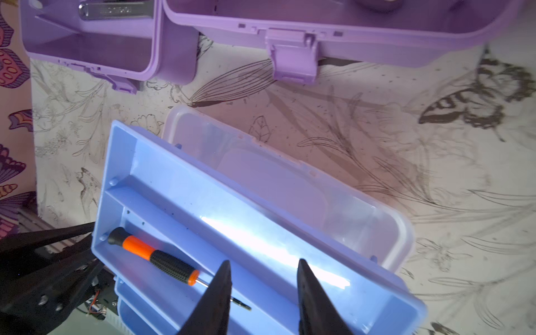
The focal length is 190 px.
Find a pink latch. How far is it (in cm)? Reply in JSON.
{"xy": [291, 45], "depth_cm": 16.7}
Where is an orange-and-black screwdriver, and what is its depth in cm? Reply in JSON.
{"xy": [166, 262], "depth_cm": 17.1}
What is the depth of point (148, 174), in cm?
18.1
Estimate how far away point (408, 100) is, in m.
0.187
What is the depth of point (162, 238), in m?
0.180
